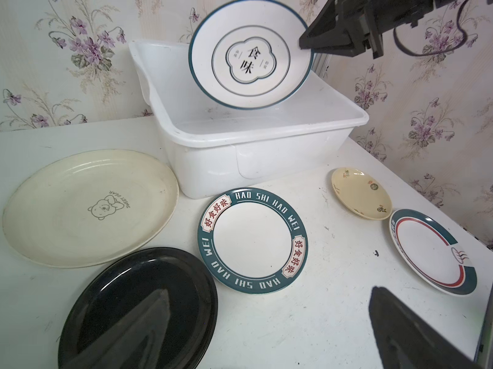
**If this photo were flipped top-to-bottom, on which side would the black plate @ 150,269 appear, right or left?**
left

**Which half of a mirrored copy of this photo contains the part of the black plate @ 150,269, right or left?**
right

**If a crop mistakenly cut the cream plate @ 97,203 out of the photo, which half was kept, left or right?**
right

